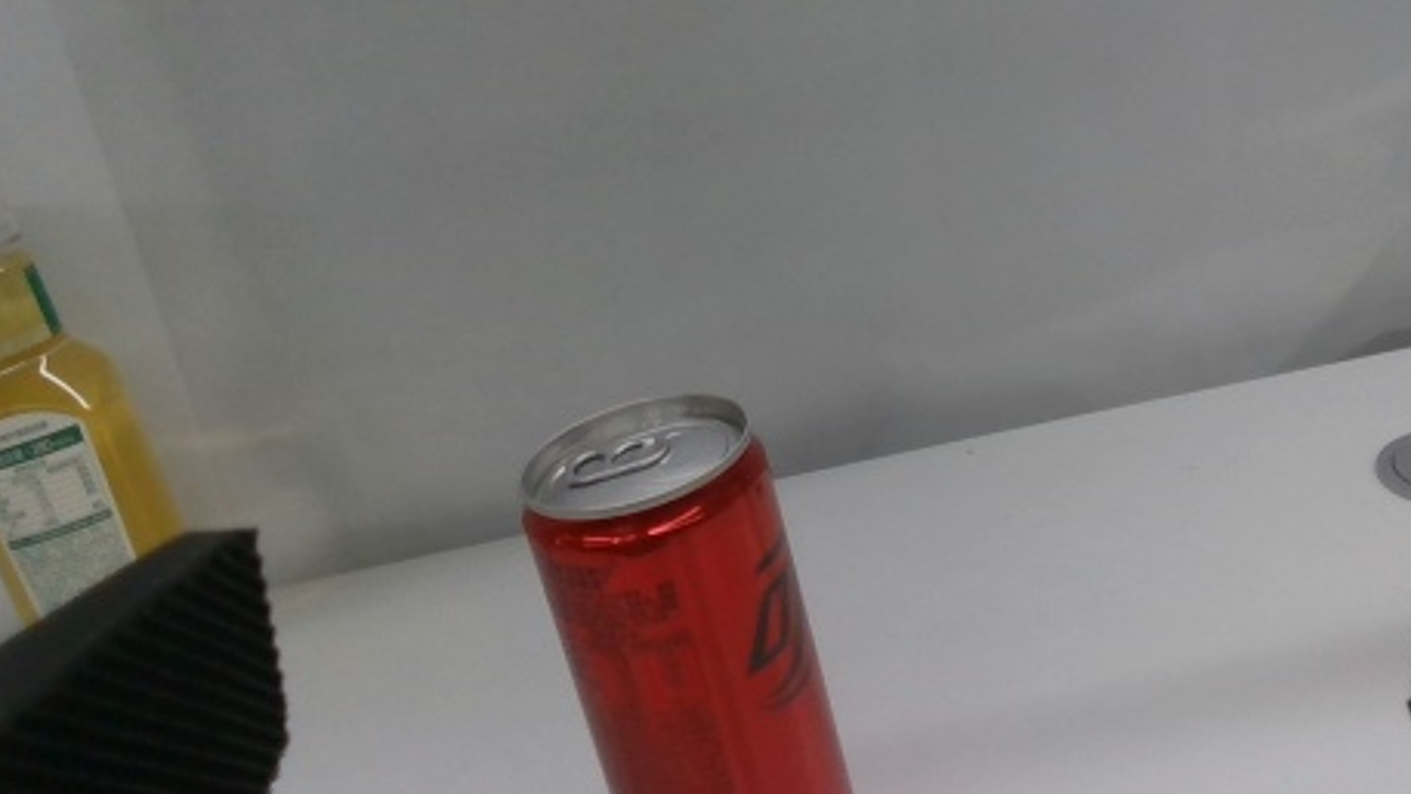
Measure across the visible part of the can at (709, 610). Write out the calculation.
Actual span ~ 5.3 cm
Endpoints: (565, 648), (798, 588)
Span in pixels = sqrt((798 - 565)**2 + (648 - 588)**2) = 241 px
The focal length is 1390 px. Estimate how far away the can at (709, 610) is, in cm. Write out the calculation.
Depth = focal length * actual span / span in pixels = 1390 * 5.3 / 241 = 30.6 cm
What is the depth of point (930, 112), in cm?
59.3
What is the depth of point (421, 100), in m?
0.578
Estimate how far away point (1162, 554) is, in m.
0.499
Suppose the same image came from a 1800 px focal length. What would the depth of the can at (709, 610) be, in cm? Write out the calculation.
Depth = focal length * actual span / span in pixels = 1800 * 5.3 / 241 = 39.6 cm
